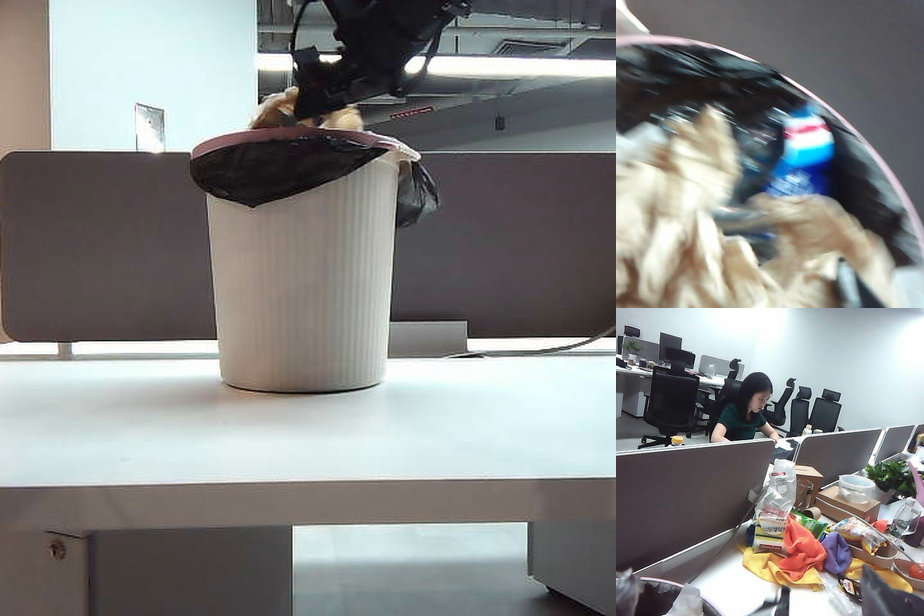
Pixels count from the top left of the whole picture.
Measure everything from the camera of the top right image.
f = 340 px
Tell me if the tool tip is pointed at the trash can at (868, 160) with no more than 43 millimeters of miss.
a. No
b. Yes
a. No
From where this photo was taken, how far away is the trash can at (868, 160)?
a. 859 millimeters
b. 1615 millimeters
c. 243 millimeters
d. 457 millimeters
c. 243 millimeters
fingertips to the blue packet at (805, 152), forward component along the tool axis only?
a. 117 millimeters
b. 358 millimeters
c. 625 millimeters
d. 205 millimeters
a. 117 millimeters
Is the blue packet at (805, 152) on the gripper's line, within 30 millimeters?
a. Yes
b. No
b. No
